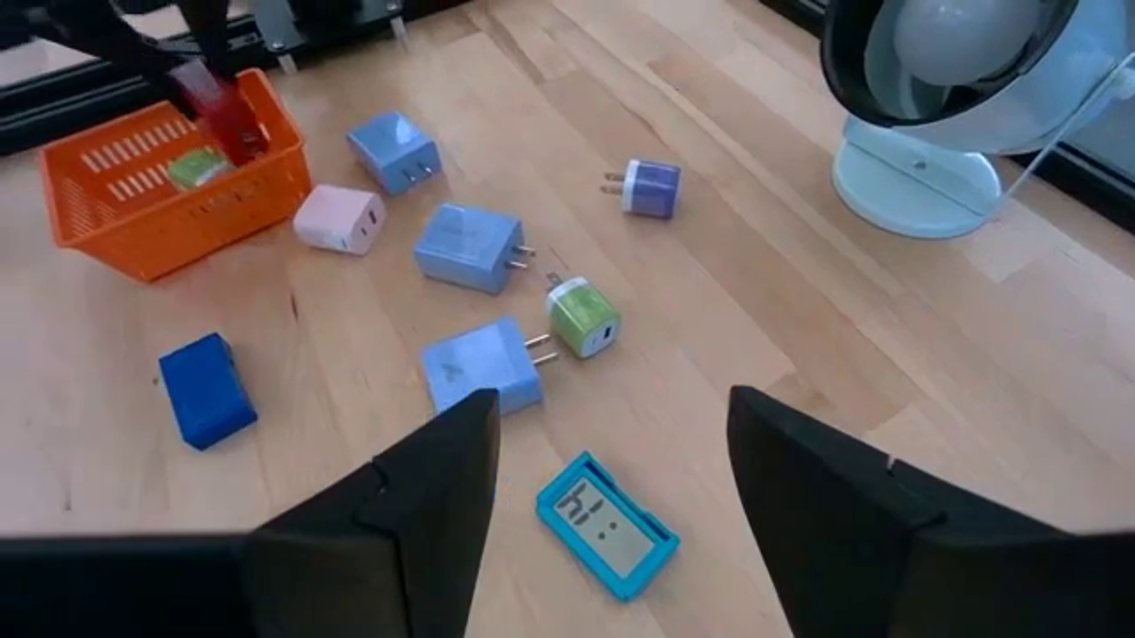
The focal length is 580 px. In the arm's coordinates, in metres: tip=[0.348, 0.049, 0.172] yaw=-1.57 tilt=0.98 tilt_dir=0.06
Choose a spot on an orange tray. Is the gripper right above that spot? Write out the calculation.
Orange tray: at (148, 227)
Where the gripper would land: (625, 588)
Offset right in the picture ~ -0.283 m
Offset up in the picture ~ 0.201 m
Picture right, in the arm's axes = (cos(yaw), sin(yaw)) = (cos(-1.57), sin(-1.57)) = (0.001, -1.000)
Picture up, in the arm's axes = (-sin(yaw), cos(yaw)) = (1.000, 0.001)
Move = offset right * picture right + offset up * picture up = -0.283 * (0.001, -1.000) + 0.201 * (1.000, 0.001) = (0.201, 0.283) m
Goal = tip + move = (0.348, 0.049) + (0.201, 0.283) = (0.549, 0.332) m
Distance to move = sqrt(0.201**2 + 0.283**2) = 0.347 m
Lined up (within 0.02 m)? 0.347 >= 0.02, so no
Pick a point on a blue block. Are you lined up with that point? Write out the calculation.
Blue block: at (210, 401)
Where the gripper would land: (625, 588)
Offset right in the picture ~ -0.221 m
Offset up in the picture ~ 0.095 m
Picture right, in the arm's axes = (cos(yaw), sin(yaw)) = (cos(-1.57), sin(-1.57)) = (0.001, -1.000)
Picture up, in the arm's axes = (-sin(yaw), cos(yaw)) = (1.000, 0.001)
Move = offset right * picture right + offset up * picture up = -0.221 * (0.001, -1.000) + 0.095 * (1.000, 0.001) = (0.095, 0.221) m
Goal = tip + move = (0.348, 0.049) + (0.095, 0.221) = (0.443, 0.270) m
Distance to move = sqrt(0.095**2 + 0.221**2) = 0.241 m
Lined up (within 0.02 m)? 0.241 >= 0.02, so no
